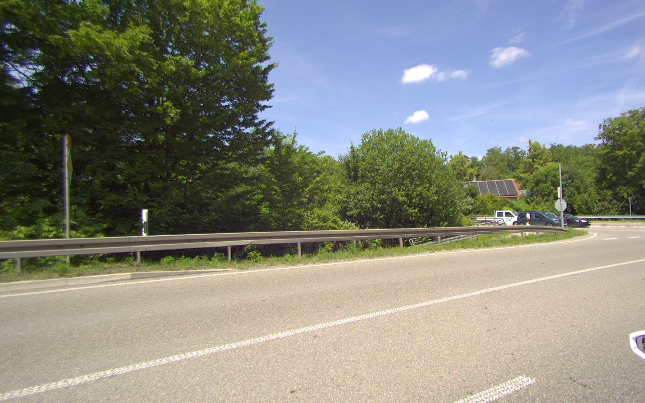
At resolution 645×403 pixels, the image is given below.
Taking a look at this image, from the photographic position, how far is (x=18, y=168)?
25.8 feet

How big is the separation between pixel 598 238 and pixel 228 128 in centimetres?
1767

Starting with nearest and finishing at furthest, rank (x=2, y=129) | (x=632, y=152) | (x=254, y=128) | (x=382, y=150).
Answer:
1. (x=2, y=129)
2. (x=254, y=128)
3. (x=382, y=150)
4. (x=632, y=152)

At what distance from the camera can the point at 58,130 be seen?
8.84 meters

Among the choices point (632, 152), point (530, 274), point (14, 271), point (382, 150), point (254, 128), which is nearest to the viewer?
point (14, 271)

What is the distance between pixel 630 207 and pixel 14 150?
204ft

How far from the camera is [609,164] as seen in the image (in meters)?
46.8

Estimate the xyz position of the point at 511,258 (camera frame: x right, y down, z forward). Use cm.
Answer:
(531, 150, 942)

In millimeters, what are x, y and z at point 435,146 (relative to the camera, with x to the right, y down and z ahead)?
(7499, -3692, 22348)

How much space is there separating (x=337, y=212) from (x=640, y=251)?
15.6 metres

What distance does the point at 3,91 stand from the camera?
8.32 m

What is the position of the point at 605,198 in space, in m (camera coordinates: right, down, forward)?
(39.50, -0.71, 46.64)

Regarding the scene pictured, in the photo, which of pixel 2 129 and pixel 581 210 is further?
pixel 581 210

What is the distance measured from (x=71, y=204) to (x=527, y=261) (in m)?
11.8

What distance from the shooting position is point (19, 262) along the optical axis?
7.16 meters

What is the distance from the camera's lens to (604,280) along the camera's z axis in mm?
6711

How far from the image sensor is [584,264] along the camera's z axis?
8.67 metres

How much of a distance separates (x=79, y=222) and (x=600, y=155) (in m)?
61.3

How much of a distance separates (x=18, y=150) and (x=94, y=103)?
2215 millimetres

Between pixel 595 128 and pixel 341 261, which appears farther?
pixel 595 128

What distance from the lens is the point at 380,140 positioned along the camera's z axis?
22.5m

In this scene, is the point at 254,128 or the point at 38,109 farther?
the point at 254,128

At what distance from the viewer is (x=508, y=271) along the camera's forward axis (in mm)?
7562
